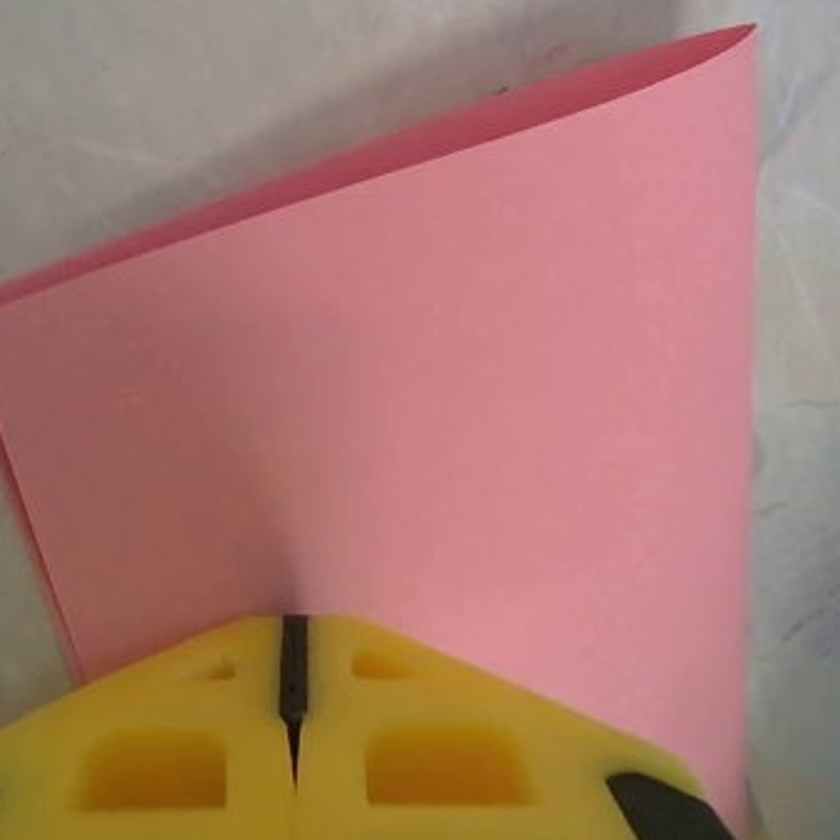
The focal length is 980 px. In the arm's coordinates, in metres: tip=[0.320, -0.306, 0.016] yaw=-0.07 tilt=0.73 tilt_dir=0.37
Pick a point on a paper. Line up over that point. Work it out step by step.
Paper: pixel (449, 375)
Where the gripper would land: (279, 661)
Gap right in the image ≈ 0.017 m
Gap up in the image ≈ 0.027 m
Image right, in the arm's axes = (cos(yaw), sin(yaw)) = (cos(-0.07), sin(-0.07)) = (0.998, -0.070)
Image up, in the arm's axes = (-sin(yaw), cos(yaw)) = (0.070, 0.998)
Move = gap right × image right + gap up × image up = 0.017 × (0.998, -0.070) + 0.027 × (0.070, 0.998) = (0.019, 0.026) m
Target = tip + move = (0.320, -0.306) + (0.019, 0.026) = (0.339, -0.280) m
Distance to move = √(0.019² + 0.026²) = 0.032 m
Already lined up (within 0.02 m)? 0.032 ≥ 0.02, so no
